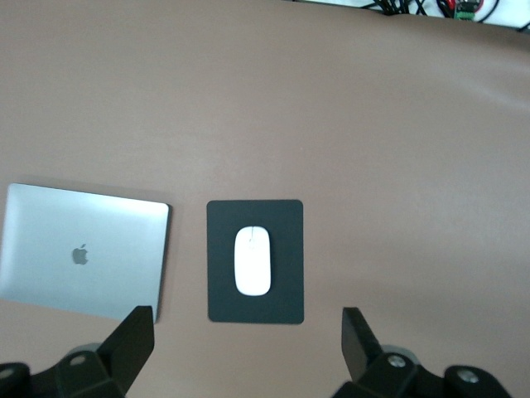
### In 3D, how far are the fingertips from the white mouse seen at (x=252, y=244) (inches)?
14

